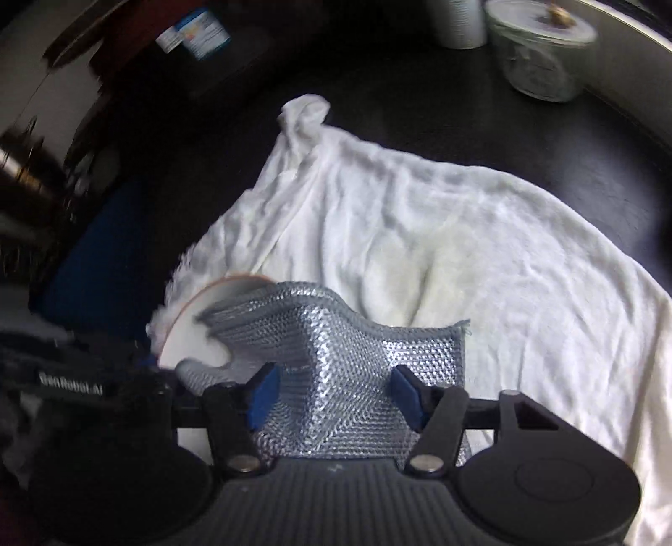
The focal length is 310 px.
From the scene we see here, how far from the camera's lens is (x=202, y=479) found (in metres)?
0.048

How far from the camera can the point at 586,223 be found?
0.504 ft

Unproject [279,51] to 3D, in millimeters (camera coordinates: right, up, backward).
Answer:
(-78, 325, -322)

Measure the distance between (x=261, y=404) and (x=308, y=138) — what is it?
0.820ft

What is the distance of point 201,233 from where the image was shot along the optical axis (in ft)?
0.972

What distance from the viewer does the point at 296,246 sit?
237mm

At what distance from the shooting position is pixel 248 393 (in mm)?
91

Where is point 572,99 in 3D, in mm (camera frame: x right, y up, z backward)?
(230, 190, -194)

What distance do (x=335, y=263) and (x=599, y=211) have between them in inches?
7.96

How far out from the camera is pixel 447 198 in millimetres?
206

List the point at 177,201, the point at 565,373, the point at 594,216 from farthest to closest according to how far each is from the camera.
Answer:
1. the point at 177,201
2. the point at 594,216
3. the point at 565,373

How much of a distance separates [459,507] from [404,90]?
343mm

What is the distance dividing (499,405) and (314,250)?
178 millimetres

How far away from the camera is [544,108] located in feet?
0.672

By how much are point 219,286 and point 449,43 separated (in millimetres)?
386

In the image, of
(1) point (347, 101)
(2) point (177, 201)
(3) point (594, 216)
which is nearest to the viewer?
(3) point (594, 216)

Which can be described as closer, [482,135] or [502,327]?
[502,327]

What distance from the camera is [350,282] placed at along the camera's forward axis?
0.210m

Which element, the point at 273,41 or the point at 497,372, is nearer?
the point at 497,372

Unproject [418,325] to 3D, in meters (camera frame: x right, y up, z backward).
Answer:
(0.048, -0.019, -0.182)

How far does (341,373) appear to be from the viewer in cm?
10.7

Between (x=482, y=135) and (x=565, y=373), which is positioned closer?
(x=565, y=373)

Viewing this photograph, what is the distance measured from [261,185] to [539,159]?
24.8 centimetres
